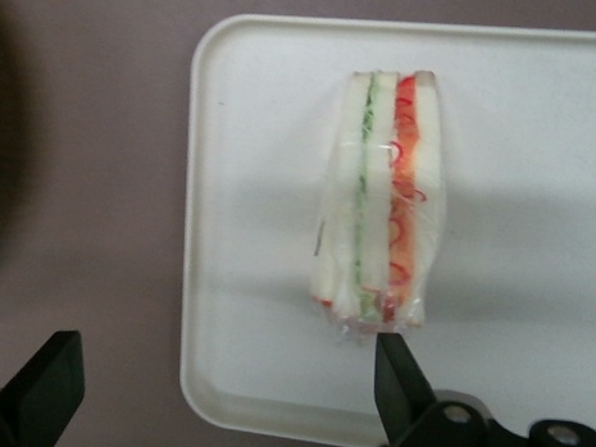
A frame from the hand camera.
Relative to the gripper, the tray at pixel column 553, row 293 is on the right.
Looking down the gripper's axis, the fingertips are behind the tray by 4.9 in.
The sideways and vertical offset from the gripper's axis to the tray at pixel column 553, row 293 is 7.1 in to the right and 1.5 in down.
